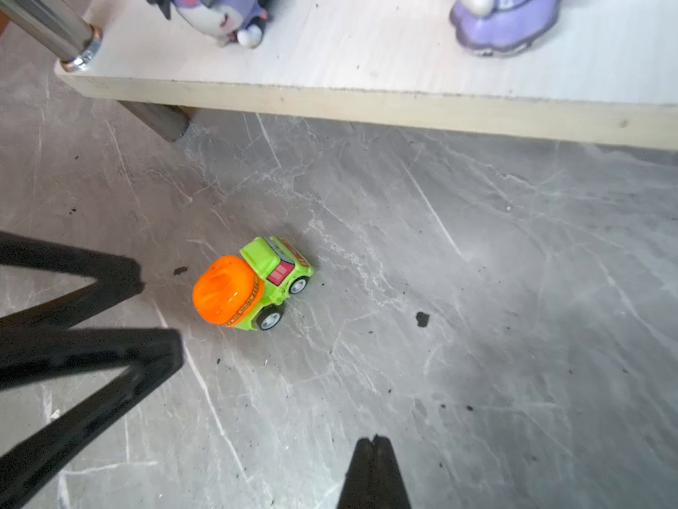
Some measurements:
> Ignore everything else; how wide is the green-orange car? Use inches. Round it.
About 2 inches.
